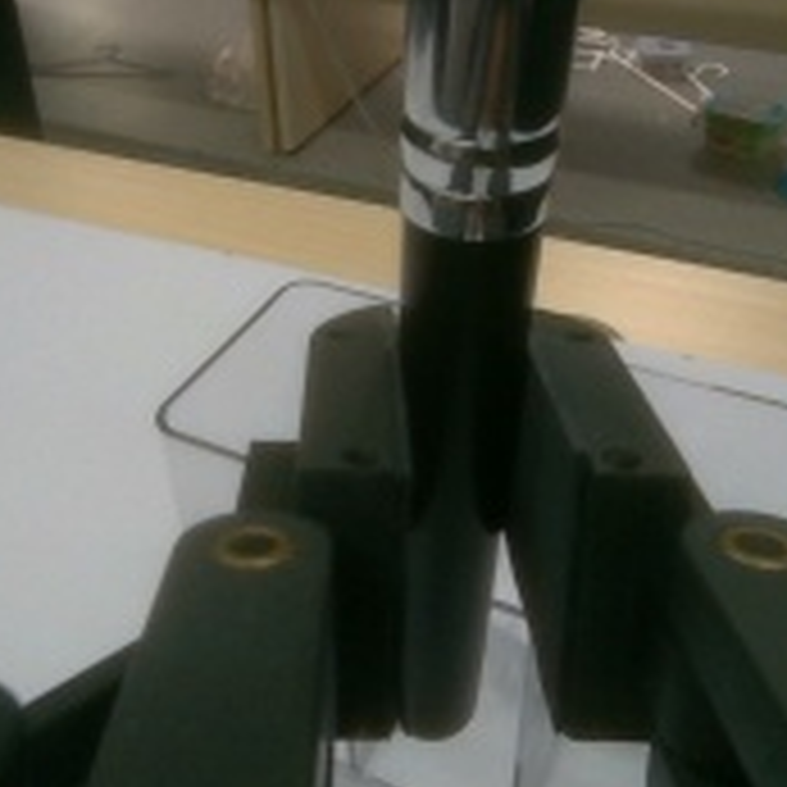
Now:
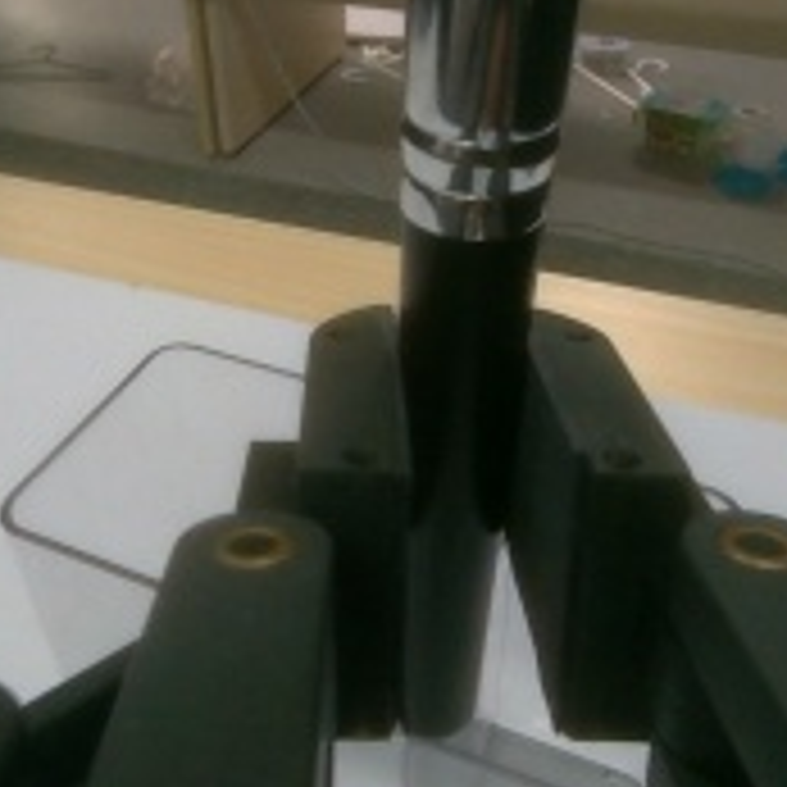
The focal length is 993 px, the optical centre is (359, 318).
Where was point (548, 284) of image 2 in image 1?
[624, 261]
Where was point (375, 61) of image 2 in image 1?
hidden
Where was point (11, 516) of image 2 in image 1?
[166, 420]
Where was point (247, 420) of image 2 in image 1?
hidden
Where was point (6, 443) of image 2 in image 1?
[115, 391]
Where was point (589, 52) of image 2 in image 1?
[648, 56]
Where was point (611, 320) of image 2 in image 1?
[686, 296]
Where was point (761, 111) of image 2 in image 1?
out of view
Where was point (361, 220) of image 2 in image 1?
hidden
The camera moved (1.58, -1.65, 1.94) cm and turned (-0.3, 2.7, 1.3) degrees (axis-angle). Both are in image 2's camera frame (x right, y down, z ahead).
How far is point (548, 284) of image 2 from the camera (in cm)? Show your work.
Match in image 1: (624, 261)
Lens distortion: small
With the camera's turn undone = (624, 261) rotated by (0.3, -2.7, -1.3) degrees = (573, 251)
Shift in y = 251 - 284 = -33 px
Pixels from centre = 251 - 318 = -67 px
Depth = (focal length · move down - pixels from centre · move ahead) / shift = (993 · (-1.65) - (-67) · 1.94) / (-33) = (-1638.45 - (-129.98)) / (-33) = -1508.47 / (-33) = 45.7 cm
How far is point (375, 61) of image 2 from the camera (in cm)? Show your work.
Match in image 1: hidden, so can't triangulate
Depth by eye ≈ 230.5 cm
